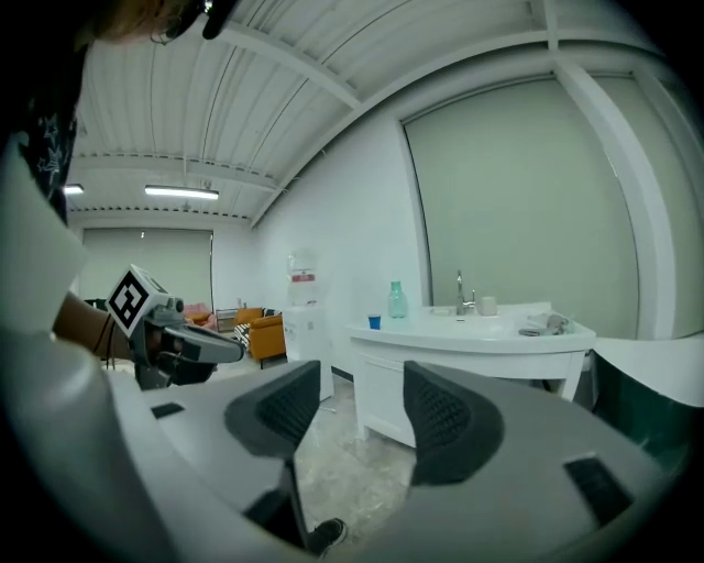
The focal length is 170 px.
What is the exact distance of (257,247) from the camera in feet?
12.387

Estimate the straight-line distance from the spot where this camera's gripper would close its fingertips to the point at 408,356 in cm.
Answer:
65.4

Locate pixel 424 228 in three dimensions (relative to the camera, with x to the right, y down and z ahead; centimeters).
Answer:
(52.2, -39.4, 120.8)

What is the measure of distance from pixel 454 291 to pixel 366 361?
76.0 cm

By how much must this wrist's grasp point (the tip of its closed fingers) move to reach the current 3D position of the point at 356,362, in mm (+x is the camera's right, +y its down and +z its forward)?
(8, 406, 749)

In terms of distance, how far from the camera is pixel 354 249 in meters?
1.527

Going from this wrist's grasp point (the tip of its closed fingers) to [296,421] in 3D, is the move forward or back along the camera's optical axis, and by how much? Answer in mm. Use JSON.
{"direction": "back", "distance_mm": 35}

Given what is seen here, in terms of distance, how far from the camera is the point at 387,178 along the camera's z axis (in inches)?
49.64

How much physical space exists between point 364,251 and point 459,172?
0.995m

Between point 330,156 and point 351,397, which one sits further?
point 330,156

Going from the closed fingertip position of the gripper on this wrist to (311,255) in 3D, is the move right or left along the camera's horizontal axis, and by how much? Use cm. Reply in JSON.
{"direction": "left", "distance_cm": 37.9}

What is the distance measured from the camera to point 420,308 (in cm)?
110.6

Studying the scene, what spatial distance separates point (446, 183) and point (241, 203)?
3.900 meters

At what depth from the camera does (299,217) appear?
2255mm

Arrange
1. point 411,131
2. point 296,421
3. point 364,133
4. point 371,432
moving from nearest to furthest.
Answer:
point 296,421
point 371,432
point 411,131
point 364,133

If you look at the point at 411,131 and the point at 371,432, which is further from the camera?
the point at 411,131

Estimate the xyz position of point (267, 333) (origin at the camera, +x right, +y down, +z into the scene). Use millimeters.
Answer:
(-1171, 724, 1978)

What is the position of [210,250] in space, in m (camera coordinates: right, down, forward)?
(-3.447, -0.679, 3.150)

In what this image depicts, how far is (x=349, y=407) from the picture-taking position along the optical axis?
120.3 centimetres

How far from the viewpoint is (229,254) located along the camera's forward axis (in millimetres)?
3443

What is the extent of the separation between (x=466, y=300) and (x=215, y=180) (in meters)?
3.830

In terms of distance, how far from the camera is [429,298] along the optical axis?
3.821ft

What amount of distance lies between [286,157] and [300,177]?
1.231 feet

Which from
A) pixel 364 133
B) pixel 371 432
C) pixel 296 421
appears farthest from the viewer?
pixel 364 133

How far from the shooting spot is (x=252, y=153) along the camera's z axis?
1824 millimetres

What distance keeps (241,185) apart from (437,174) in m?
3.170

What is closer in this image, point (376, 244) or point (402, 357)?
point (402, 357)
